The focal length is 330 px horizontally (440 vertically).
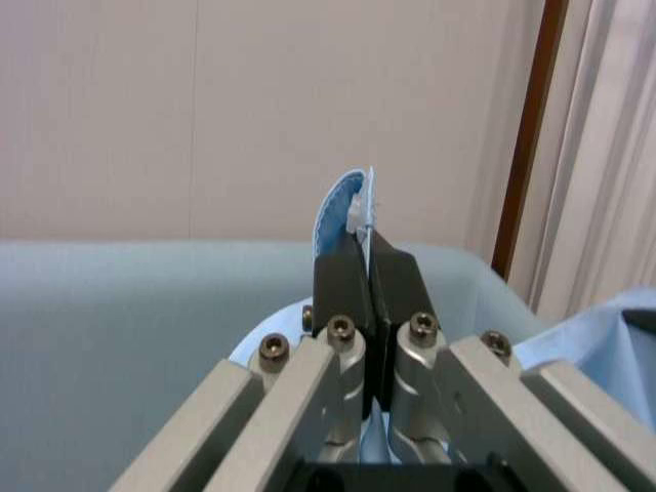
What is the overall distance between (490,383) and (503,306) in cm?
76.3

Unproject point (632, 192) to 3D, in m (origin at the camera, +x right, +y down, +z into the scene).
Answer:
(0.855, -0.116, 0.914)

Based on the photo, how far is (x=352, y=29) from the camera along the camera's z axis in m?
0.650

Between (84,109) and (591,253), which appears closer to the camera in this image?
(84,109)

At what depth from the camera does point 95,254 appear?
42.9cm

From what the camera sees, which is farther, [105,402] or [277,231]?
[277,231]

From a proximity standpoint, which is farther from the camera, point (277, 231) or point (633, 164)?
point (633, 164)

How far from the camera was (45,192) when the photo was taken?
47.4 centimetres

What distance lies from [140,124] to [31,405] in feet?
1.029

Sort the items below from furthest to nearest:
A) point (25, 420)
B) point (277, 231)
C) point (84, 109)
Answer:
point (277, 231)
point (84, 109)
point (25, 420)

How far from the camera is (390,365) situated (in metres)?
0.098

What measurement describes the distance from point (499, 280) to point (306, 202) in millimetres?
488

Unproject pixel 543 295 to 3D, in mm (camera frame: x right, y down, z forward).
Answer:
(734, 120, 1107)

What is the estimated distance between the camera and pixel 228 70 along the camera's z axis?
558 millimetres

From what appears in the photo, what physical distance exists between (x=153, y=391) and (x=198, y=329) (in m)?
0.080

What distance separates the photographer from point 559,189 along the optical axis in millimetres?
1093

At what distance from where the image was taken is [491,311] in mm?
734

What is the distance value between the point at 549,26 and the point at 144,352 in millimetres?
947

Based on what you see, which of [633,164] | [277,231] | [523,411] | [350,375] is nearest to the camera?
[523,411]

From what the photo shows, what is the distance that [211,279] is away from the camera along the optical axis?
49.3cm

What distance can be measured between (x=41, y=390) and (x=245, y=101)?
41.8 cm

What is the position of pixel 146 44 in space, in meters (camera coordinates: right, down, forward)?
(-0.268, -0.229, 0.496)

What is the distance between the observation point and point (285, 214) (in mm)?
660
